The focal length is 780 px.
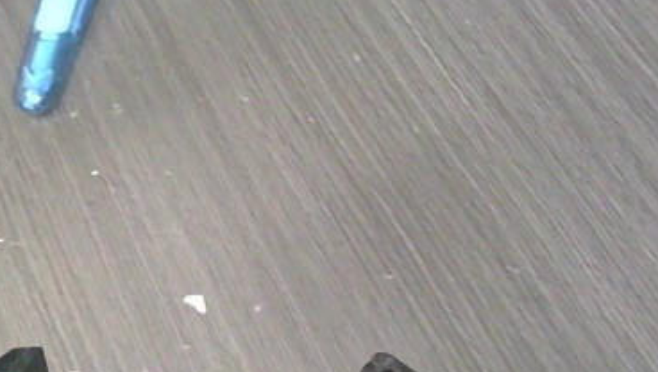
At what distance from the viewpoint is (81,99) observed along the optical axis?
371mm

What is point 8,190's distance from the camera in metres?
0.358

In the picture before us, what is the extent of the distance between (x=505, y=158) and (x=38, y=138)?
21.5 cm

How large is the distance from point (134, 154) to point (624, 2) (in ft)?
0.722

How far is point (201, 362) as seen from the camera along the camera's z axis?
0.316 metres

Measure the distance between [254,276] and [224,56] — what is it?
0.109m

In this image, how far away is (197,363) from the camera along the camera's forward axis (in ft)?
1.037

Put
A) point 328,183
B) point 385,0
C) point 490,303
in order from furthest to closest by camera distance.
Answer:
1. point 385,0
2. point 328,183
3. point 490,303

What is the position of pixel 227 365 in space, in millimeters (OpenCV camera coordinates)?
(-42, 75, 314)

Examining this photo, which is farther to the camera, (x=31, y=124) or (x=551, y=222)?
(x=31, y=124)

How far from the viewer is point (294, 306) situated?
32.1cm

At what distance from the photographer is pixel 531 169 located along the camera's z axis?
1.088ft

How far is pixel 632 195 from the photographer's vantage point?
323mm

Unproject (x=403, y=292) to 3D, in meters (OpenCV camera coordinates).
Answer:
(0.029, 0.043, 0.318)

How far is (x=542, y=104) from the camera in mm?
342

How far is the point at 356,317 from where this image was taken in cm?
31.7

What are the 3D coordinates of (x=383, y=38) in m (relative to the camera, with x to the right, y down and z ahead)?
(0.023, -0.065, 0.363)

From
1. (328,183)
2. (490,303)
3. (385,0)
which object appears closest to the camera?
(490,303)

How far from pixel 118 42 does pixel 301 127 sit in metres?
0.106

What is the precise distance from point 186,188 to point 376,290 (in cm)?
9.7

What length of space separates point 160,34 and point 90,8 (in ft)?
0.134

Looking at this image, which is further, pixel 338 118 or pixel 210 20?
pixel 210 20

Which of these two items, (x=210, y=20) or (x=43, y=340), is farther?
(x=210, y=20)
